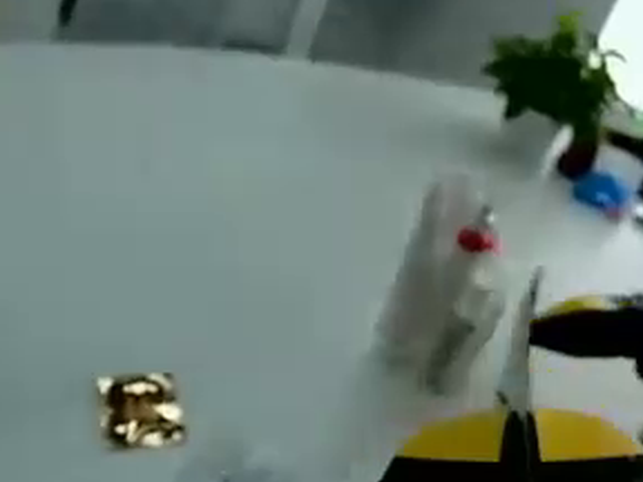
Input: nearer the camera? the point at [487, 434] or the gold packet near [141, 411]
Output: point at [487, 434]
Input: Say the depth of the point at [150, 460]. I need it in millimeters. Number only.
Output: 291
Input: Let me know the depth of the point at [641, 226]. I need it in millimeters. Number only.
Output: 902
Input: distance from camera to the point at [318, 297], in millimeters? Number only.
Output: 478
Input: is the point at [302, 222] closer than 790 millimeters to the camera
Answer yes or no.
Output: Yes.
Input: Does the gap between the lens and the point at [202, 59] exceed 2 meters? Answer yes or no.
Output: No.
